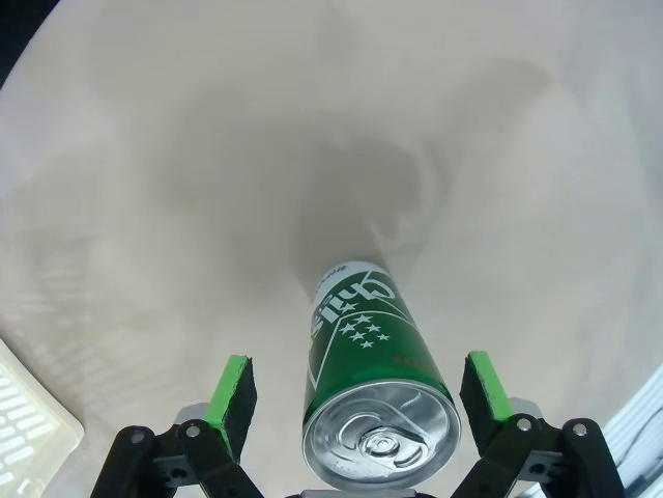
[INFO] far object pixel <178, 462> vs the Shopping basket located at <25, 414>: The Shopping basket located at <25, 414>.
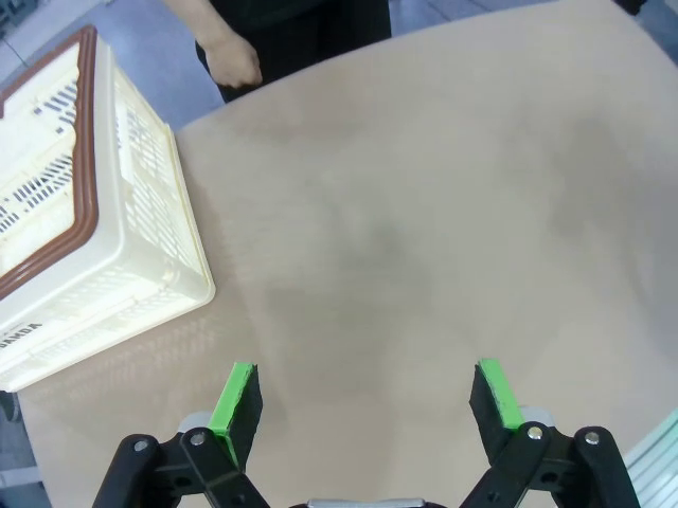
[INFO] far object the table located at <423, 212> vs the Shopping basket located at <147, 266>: The table.
